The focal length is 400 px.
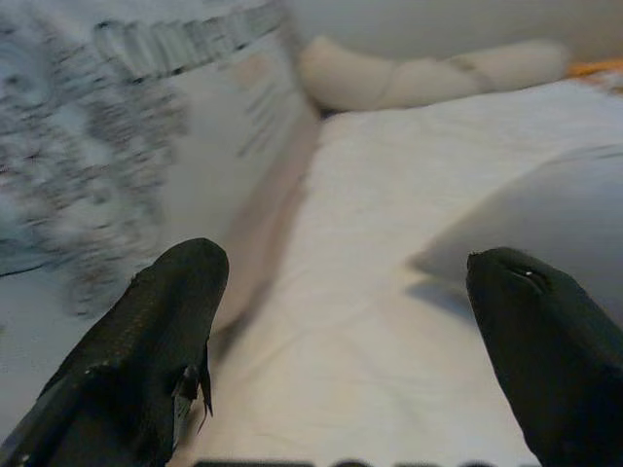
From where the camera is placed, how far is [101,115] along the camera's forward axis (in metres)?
0.32

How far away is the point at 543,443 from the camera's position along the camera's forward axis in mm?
71

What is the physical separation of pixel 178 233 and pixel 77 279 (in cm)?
12.7

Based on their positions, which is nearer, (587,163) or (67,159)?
(67,159)

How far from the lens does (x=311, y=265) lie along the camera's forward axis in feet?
1.72

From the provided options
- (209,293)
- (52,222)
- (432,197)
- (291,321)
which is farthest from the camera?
(432,197)

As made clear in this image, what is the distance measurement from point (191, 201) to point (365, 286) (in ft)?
0.71

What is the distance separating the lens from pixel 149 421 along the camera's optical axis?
0.07 meters

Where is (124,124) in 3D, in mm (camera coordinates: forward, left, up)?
(342, 165, 96)

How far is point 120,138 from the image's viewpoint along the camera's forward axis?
0.33m

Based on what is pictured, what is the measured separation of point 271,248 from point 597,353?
0.51m

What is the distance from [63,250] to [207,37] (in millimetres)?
420

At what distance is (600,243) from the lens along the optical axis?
29.4cm

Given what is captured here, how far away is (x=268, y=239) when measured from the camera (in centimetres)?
57.0

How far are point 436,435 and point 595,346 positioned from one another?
0.29 meters

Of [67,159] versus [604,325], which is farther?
[67,159]

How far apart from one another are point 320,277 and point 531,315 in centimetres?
42.6

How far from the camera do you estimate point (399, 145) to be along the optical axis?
854mm

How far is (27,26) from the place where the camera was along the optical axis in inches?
10.87

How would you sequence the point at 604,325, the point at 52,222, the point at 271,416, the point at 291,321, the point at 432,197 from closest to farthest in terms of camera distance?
the point at 604,325
the point at 52,222
the point at 271,416
the point at 291,321
the point at 432,197

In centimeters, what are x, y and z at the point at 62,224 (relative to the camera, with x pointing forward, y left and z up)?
(25.6, 16.3, 0.7)

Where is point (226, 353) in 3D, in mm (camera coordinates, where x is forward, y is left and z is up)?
(417, 93, -124)

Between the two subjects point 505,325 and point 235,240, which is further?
point 235,240
